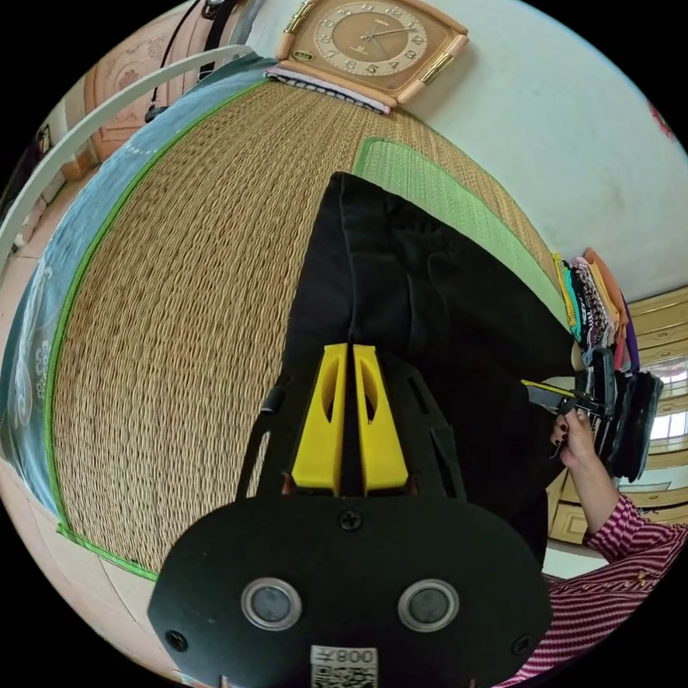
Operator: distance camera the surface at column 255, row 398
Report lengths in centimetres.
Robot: 15cm
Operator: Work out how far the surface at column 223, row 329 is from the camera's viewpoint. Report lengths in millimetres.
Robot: 152mm
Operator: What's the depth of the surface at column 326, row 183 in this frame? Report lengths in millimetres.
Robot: 219mm
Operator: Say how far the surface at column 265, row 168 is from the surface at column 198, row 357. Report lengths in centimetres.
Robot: 21cm
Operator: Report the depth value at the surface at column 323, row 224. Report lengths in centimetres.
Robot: 20cm
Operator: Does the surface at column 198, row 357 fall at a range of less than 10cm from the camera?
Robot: nope
